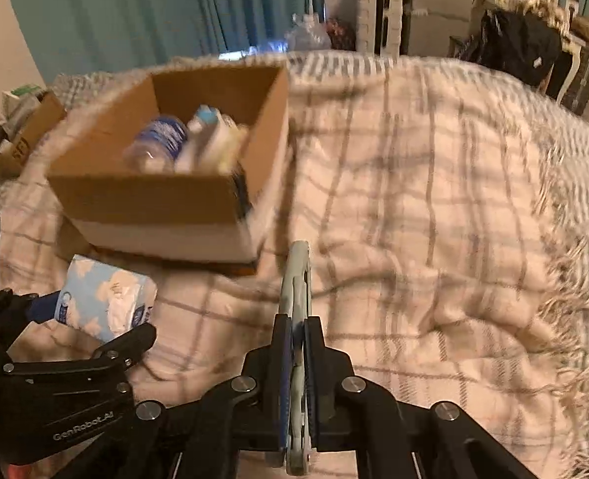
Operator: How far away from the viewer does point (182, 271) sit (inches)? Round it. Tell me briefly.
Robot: The z-distance from the camera to point (182, 271) is 10 in.
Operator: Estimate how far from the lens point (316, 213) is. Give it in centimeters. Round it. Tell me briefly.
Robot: Point (316, 213) sits 29 cm from the camera.
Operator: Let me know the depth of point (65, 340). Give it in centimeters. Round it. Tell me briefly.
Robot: The distance from the camera to point (65, 340) is 22 cm.
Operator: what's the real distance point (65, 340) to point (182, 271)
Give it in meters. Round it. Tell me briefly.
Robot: Straight-line distance, point (65, 340) to point (182, 271): 0.14 m.
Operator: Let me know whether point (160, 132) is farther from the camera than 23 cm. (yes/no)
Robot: yes
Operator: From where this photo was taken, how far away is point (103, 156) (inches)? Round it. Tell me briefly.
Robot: The z-distance from the camera to point (103, 156) is 11 in.
